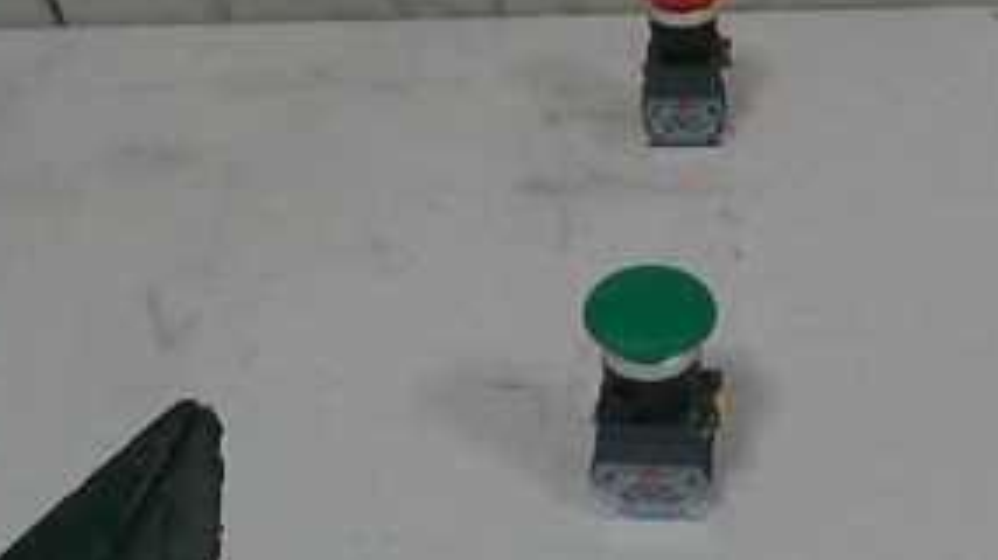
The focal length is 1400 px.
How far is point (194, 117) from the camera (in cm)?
64.1
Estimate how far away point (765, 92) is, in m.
0.641
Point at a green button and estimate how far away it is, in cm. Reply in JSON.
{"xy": [649, 313], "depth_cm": 39.4}
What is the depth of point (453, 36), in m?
0.699
